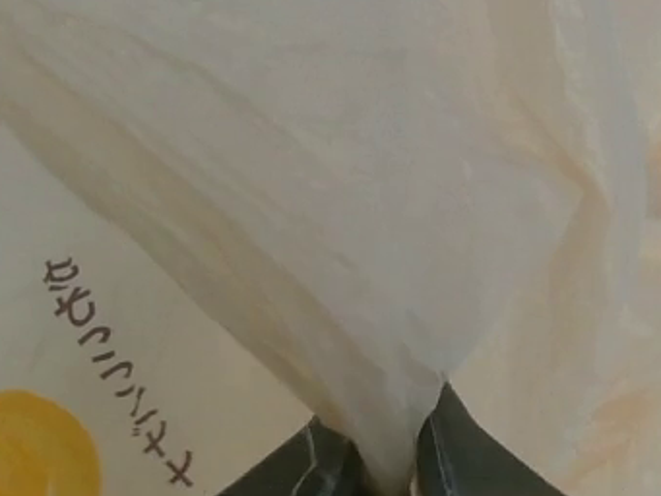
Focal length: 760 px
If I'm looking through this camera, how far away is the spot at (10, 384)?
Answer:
206 mm
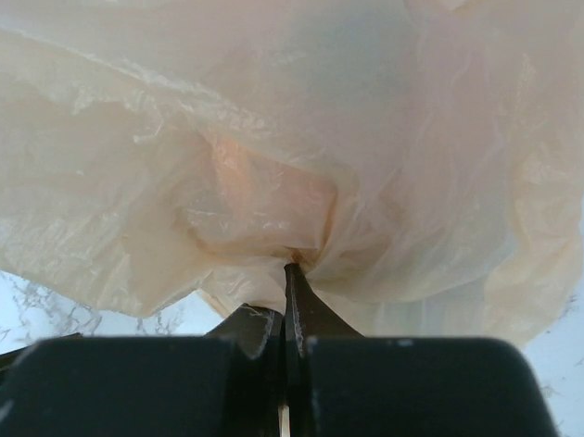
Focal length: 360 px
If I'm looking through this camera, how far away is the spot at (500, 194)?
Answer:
236 mm
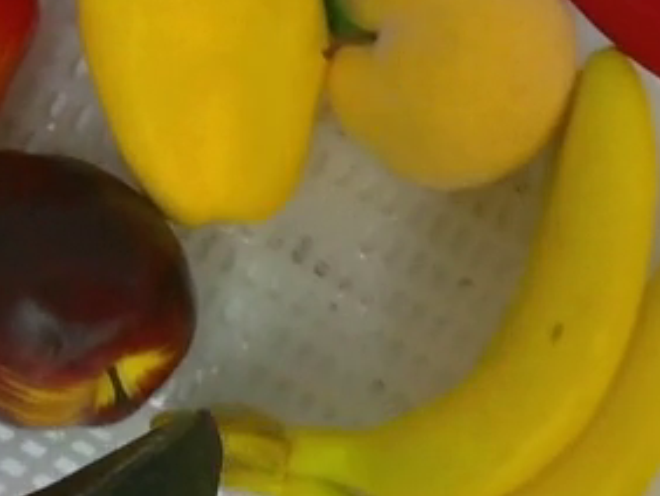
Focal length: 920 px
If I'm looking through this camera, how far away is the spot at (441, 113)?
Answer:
268 mm
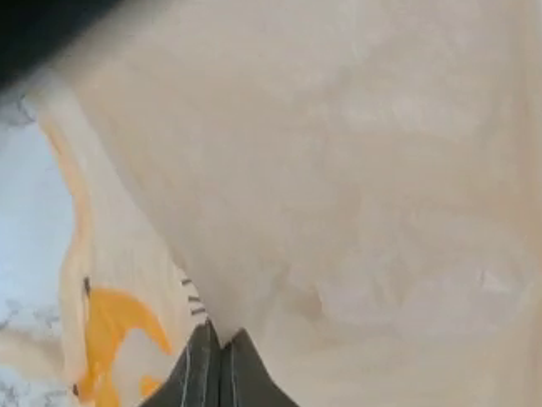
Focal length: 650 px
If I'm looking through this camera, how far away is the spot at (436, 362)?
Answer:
254 mm
